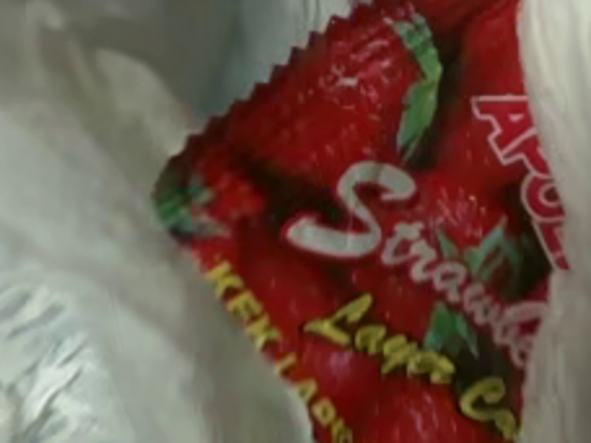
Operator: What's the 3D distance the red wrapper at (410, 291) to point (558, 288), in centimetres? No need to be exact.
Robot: 2 cm
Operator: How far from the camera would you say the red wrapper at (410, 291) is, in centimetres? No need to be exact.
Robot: 10 cm
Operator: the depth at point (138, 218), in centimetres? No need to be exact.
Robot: 9 cm
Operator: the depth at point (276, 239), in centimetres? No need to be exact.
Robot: 9 cm
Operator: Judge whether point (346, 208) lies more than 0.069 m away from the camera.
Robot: yes
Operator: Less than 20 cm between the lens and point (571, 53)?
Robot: yes
